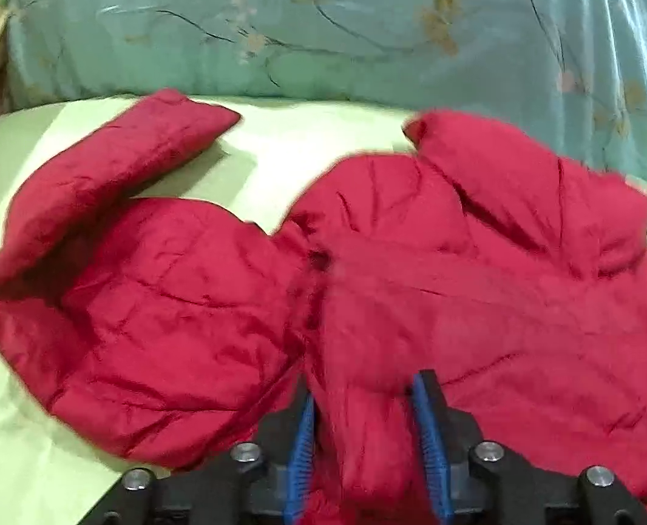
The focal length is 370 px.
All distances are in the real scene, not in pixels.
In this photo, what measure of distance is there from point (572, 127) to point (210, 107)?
39.5 cm

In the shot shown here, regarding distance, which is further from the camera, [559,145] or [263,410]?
[559,145]

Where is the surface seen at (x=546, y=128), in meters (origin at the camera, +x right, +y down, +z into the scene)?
(0.257, -0.164, 0.365)

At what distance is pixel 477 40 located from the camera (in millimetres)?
300

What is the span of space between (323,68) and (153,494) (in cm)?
37.1

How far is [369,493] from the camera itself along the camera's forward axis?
94 mm

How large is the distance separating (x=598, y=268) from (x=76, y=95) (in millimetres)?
595

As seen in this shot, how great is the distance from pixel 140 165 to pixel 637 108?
52.4 cm

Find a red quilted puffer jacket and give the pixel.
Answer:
(445, 288)

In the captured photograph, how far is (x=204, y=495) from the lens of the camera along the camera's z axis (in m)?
0.06

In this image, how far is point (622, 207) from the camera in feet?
0.87

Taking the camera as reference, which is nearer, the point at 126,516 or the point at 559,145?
the point at 126,516

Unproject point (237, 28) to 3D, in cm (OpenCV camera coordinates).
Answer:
(-9.1, -23.1, 31.3)

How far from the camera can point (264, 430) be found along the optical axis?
0.09 meters

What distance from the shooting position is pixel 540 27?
10.91 inches

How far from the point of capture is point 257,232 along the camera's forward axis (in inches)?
8.61

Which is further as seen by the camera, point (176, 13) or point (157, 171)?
point (176, 13)

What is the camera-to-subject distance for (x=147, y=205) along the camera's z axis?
0.23m
